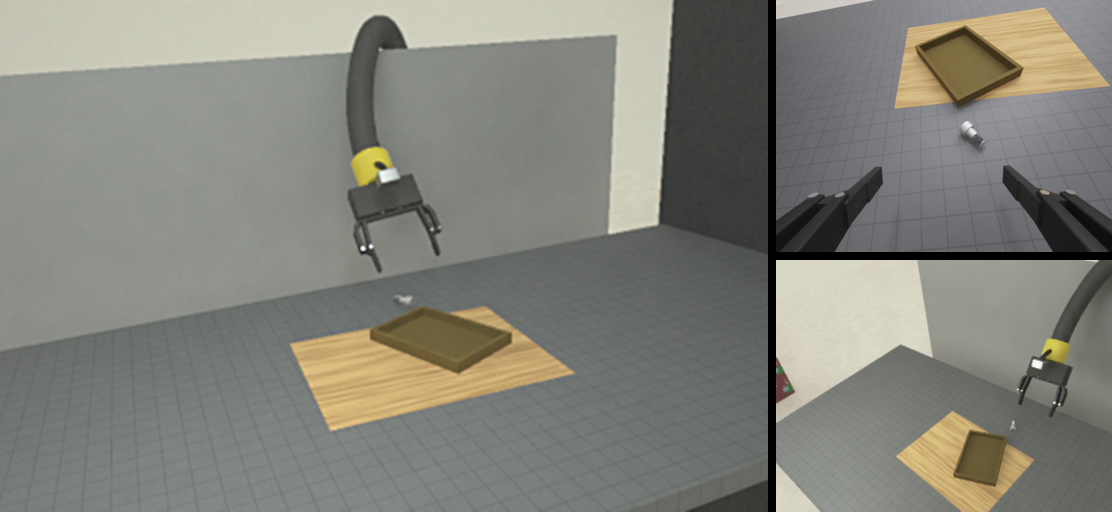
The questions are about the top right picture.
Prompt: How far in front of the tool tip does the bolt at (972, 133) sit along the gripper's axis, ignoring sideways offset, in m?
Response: 0.065 m

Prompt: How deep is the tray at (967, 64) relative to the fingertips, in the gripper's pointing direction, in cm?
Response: 17.1 cm

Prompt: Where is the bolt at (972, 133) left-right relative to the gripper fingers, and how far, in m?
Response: right 0.038 m

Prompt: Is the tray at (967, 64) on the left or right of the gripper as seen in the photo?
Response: right

